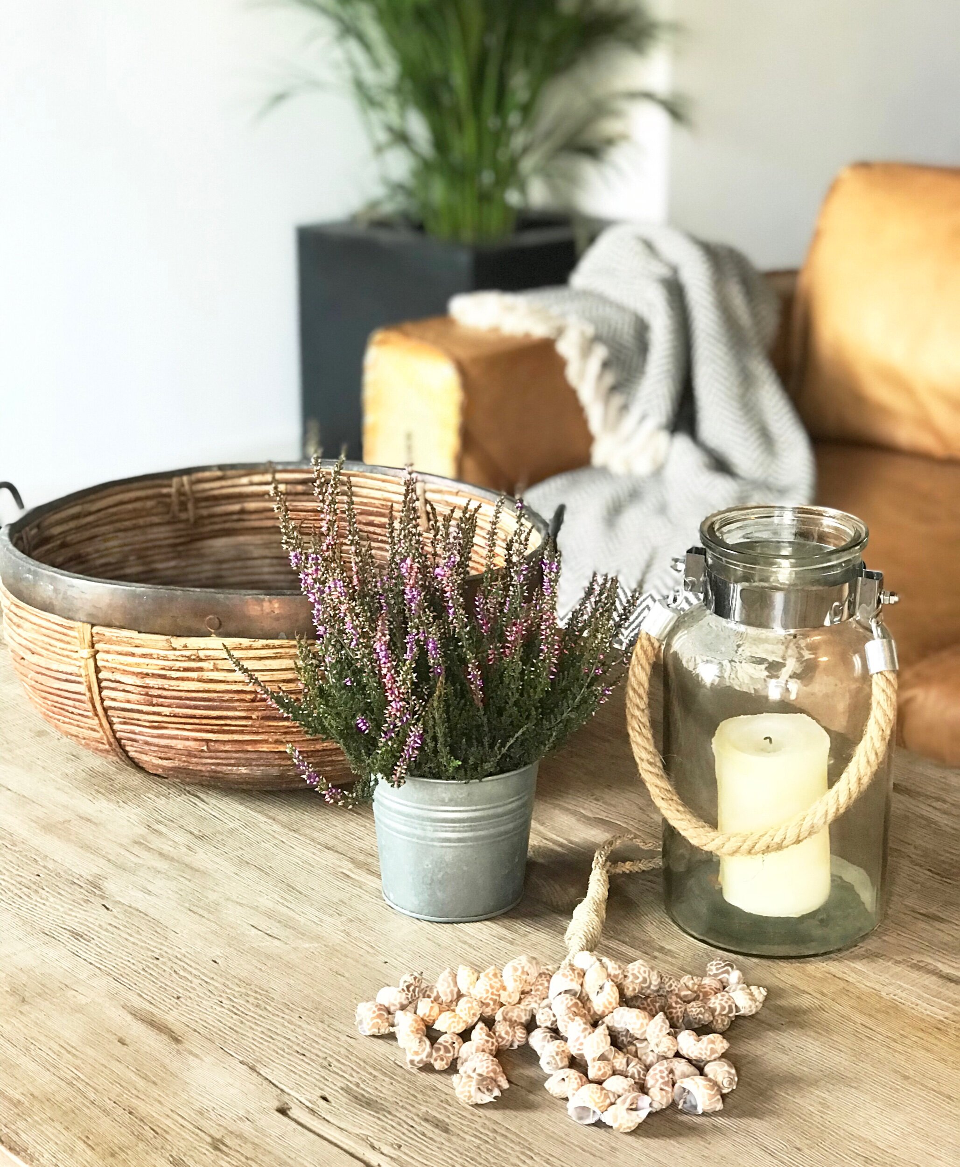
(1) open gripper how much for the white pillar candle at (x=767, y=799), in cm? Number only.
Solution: 6.7
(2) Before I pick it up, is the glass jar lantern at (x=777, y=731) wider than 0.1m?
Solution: Yep
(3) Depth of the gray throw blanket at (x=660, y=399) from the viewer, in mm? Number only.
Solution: 2851
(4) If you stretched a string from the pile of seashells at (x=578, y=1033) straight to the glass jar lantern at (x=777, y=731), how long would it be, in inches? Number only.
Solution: 9.3
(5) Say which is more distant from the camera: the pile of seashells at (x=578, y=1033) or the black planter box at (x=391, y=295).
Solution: black planter box
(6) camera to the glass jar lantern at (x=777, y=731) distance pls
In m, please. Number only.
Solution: 1.336
